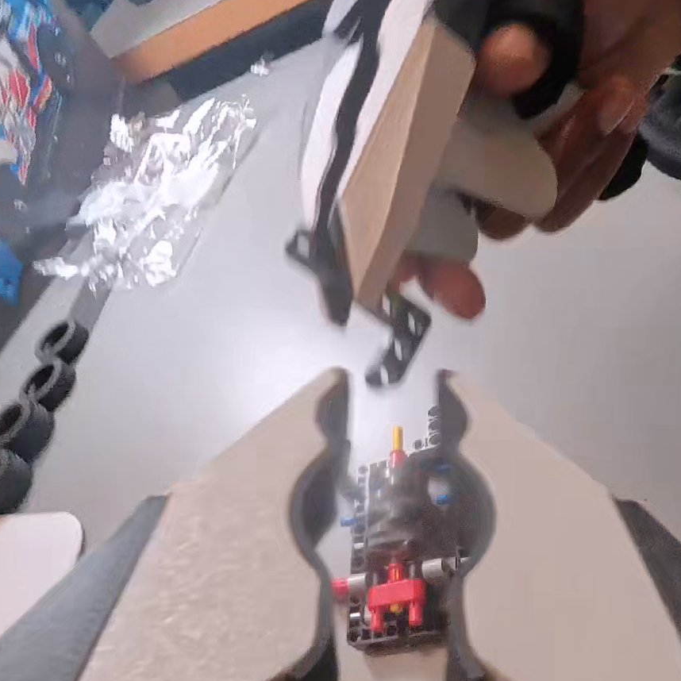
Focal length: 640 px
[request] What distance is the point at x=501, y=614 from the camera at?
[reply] 71 millimeters
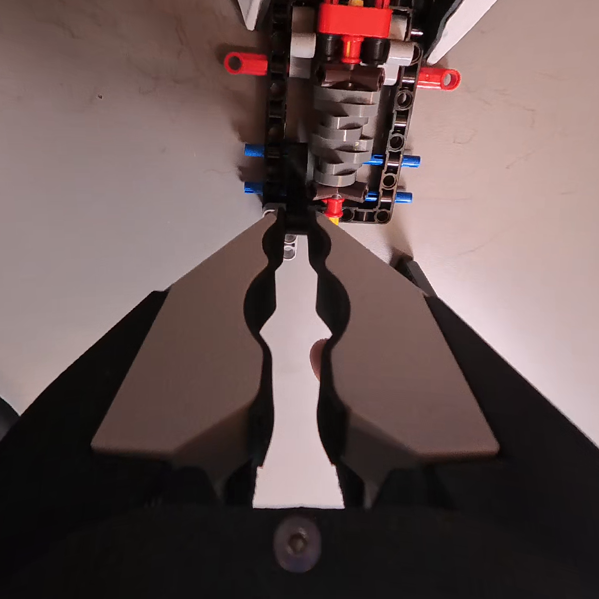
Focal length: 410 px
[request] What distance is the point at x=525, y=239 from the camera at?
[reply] 195 millimeters
